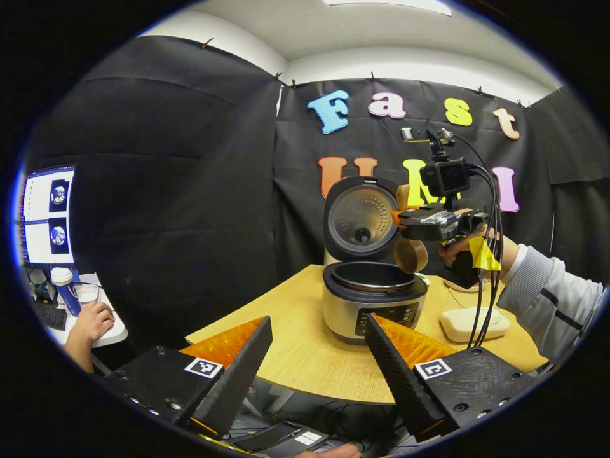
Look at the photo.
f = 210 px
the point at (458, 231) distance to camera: 21.6 cm
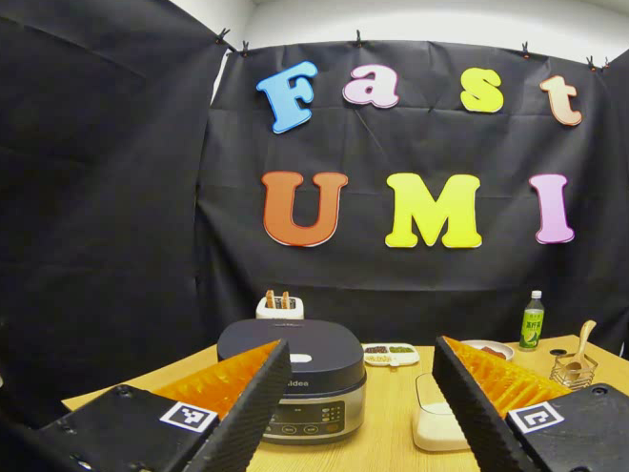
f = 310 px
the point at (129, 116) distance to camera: 80.5 cm
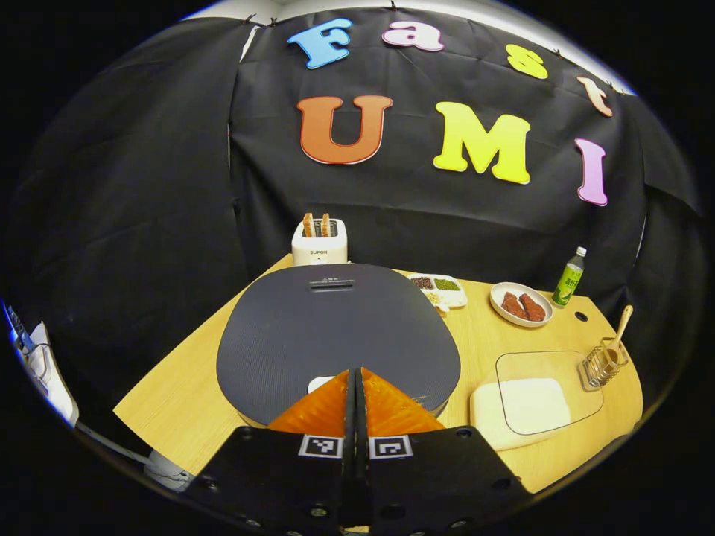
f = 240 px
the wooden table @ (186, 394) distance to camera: 25.1 cm
